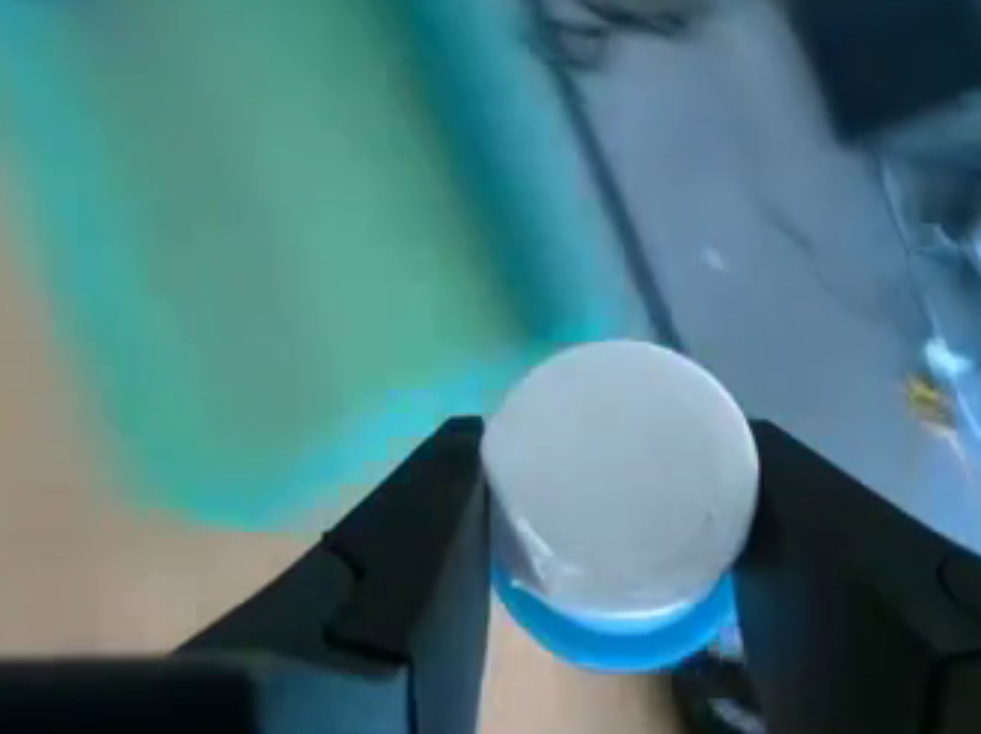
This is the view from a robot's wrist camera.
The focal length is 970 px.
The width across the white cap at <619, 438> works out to 1.0 in.
